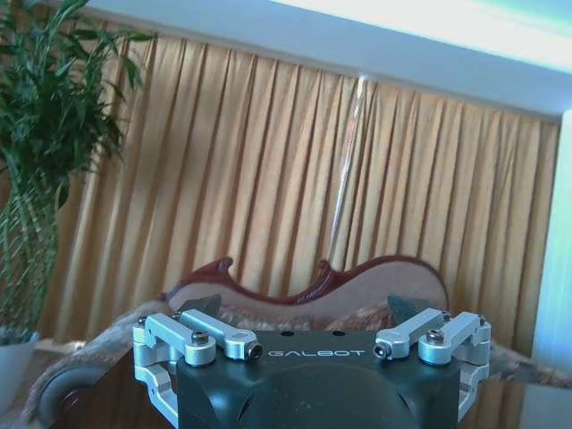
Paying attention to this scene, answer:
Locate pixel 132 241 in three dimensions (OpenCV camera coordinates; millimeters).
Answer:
(-1085, 159, 2466)

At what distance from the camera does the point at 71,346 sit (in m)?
2.345

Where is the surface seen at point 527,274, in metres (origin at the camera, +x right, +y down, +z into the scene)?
(1.912, 0.443, 2.776)

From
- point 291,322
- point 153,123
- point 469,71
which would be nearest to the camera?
point 291,322

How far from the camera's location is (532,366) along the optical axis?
4.607ft

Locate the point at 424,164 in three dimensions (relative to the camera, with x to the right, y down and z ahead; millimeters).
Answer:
(1086, -435, 2769)

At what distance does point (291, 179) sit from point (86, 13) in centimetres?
179.6

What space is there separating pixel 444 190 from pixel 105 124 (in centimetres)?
240.6

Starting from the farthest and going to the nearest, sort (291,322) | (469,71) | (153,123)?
1. (153,123)
2. (469,71)
3. (291,322)

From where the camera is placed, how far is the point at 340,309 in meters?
2.004

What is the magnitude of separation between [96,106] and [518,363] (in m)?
2.322

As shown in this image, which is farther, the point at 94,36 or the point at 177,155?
the point at 177,155

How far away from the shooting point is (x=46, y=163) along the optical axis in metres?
1.745

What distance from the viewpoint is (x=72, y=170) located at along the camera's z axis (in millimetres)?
1808

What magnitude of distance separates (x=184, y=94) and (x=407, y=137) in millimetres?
1724

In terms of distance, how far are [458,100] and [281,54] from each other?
1442mm

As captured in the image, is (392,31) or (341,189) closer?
(392,31)

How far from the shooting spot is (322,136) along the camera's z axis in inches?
104.10

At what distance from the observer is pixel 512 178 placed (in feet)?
9.349

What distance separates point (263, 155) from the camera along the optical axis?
8.500 ft

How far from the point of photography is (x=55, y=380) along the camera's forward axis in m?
1.051

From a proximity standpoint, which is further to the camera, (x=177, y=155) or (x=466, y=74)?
(x=177, y=155)

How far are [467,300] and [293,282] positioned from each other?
139.0 centimetres
